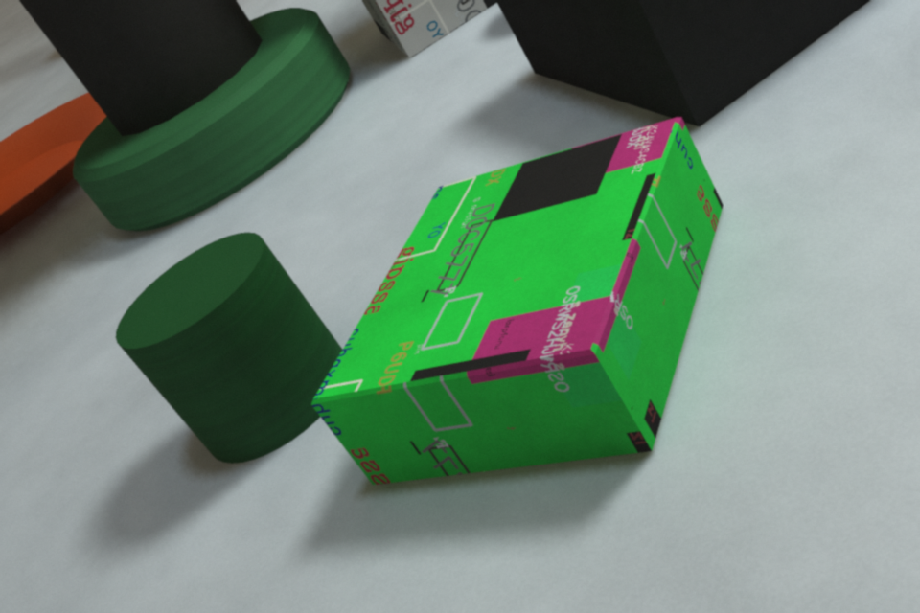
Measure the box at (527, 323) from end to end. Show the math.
Physical size ≈ 9.1 cm
Edge pixels: (322, 383), (703, 272)
Size in the image = sqrt((703 - 322)^2 + (383 - 272)^2) = 397 px
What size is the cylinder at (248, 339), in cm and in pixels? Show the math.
Physical size ≈ 4.5 cm
Edge pixels: (167, 401), (304, 298)
Size in the image = sqrt((304 - 167)^2 + (401 - 298)^2) = 171 px
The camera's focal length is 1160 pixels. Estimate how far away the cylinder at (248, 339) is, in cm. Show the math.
Depth = focal length * physical size / size in the image = 1160 * 4.5 / 171 = 30.5 cm
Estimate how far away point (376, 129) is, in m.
0.46
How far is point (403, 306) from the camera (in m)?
0.27
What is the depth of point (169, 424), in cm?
35.1
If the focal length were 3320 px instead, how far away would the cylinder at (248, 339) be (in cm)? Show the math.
Depth = focal length * physical size / size in the image = 3320 * 4.5 / 171 = 87.4 cm
